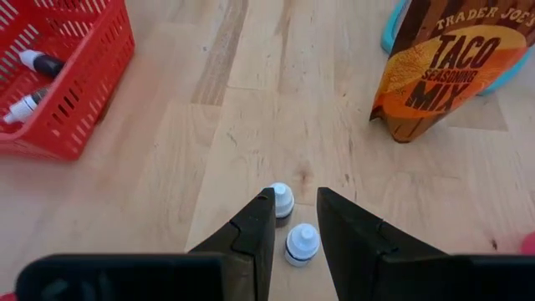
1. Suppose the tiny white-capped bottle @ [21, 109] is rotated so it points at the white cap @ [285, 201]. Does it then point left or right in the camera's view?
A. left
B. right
B
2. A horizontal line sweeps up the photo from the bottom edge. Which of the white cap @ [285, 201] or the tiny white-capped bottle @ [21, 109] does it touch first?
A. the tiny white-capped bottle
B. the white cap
B
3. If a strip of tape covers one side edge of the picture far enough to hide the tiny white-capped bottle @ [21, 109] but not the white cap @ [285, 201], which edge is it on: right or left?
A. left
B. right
A
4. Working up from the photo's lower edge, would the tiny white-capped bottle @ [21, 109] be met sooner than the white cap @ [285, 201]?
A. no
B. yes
A
